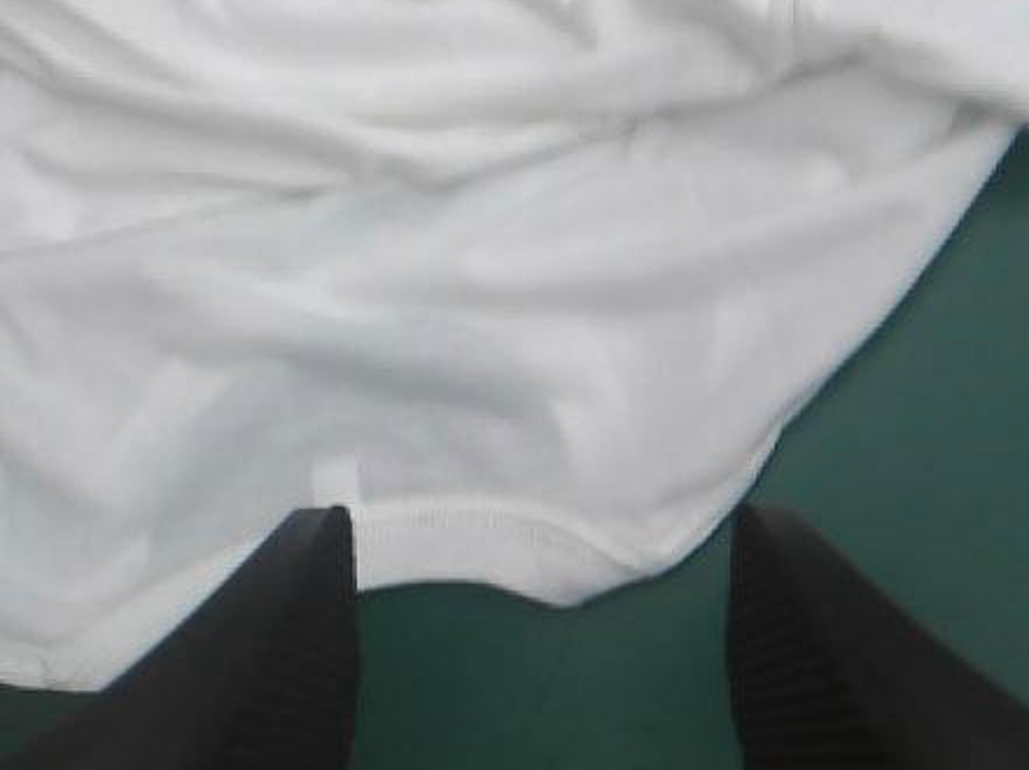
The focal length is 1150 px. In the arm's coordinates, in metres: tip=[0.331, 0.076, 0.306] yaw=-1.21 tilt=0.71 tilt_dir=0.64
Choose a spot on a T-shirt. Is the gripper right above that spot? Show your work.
T-shirt: pixel (360, 199)
Going straight down, the gripper lands at: (691, 638)
Offset right in the image ≈ -0.107 m
Offset up in the image ≈ 0.139 m
Image right, in the arm's axes = (cos(yaw), sin(yaw)) = (cos(-1.21), sin(-1.21)) = (0.353, -0.936)
Image up, in the arm's axes = (-sin(yaw), cos(yaw)) = (0.936, 0.353)
Move = offset right × image right + offset up × image up = -0.107 × (0.353, -0.936) + 0.139 × (0.936, 0.353) = (0.092, 0.149) m
Goal = tip + move = (0.331, 0.076) + (0.092, 0.149) = (0.423, 0.225) m
Length of the move = √(0.092² + 0.149²) = 0.175 m
Lined up (within 0.02 m)? 0.175 ≥ 0.02, so no
